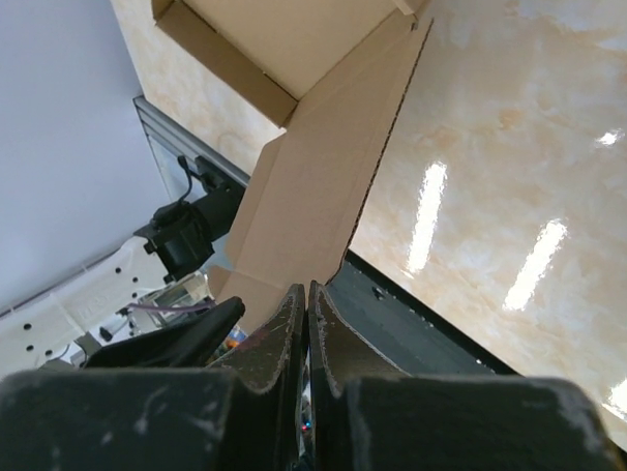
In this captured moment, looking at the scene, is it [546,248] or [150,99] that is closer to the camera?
[546,248]

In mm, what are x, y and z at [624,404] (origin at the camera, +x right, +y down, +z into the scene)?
(215, 116, 274)

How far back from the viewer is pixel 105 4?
0.61m

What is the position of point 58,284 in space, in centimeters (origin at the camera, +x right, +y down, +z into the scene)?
(-52.1, 9.9, 82.7)

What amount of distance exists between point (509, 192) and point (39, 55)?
0.67m

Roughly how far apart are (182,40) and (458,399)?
1.117 ft

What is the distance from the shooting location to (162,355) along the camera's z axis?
0.20 meters

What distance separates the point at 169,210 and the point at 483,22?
417 millimetres

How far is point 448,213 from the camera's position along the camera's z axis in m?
0.30

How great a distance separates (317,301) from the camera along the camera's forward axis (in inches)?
4.67

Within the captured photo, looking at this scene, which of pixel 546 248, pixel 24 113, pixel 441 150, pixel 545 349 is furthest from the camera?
pixel 24 113

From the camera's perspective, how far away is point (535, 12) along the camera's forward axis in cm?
19.0

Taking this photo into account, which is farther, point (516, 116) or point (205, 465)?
point (516, 116)

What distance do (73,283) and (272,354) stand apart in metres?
0.45

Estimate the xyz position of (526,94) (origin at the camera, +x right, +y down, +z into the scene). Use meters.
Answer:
(0.114, -0.075, 0.213)

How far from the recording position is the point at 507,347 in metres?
0.33

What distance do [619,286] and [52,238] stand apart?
852 mm

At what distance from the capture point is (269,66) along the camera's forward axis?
32.2 centimetres

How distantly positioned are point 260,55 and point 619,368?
0.34 m

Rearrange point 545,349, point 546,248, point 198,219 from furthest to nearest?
point 198,219, point 545,349, point 546,248

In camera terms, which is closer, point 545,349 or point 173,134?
point 545,349

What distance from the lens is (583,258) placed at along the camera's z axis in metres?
0.24

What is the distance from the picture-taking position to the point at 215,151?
587 mm
